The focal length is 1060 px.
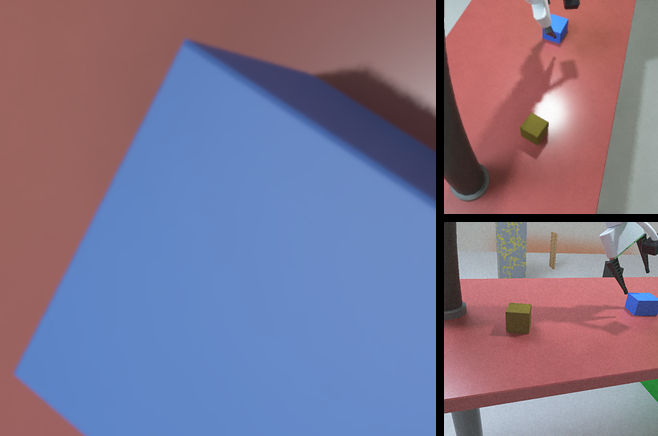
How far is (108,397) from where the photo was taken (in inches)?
6.59

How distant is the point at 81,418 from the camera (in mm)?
170

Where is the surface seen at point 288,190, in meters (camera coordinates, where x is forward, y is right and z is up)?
(0.152, 0.010, 0.004)

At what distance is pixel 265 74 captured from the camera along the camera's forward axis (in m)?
0.170

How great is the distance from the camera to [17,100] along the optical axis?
0.236m

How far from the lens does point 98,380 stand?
168 millimetres

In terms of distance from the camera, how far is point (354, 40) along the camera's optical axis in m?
0.197

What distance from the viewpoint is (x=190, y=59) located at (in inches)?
6.27

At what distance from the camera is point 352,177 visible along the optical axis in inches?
5.77

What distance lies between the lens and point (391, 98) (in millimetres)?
193
